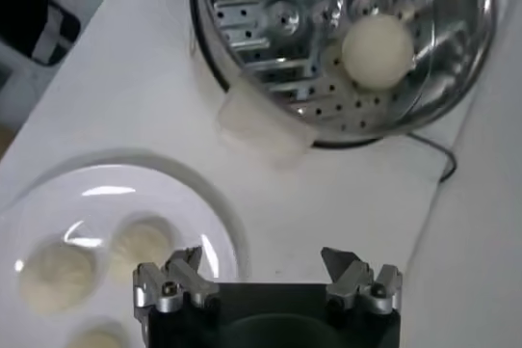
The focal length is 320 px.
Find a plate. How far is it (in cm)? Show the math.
Location: (85, 204)
Edges: (103, 166), (103, 328)
Apparent span = 328 - 166 = 162 px
True span ~ 20.9 cm
Distance from the camera = focal length * true span / apparent span = 320 * 20.9 / 162 = 41.3 cm
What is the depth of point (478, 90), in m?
0.571
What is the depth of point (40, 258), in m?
0.370
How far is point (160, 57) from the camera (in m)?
0.455
